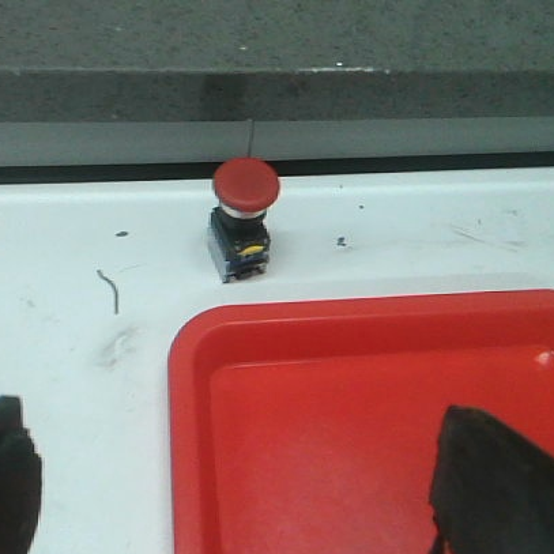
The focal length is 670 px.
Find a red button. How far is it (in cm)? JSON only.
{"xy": [247, 183], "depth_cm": 37.0}
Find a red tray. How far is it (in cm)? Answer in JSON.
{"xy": [309, 404], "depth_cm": 37.7}
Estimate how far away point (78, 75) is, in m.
0.380
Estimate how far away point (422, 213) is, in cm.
46.9
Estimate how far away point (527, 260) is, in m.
0.453
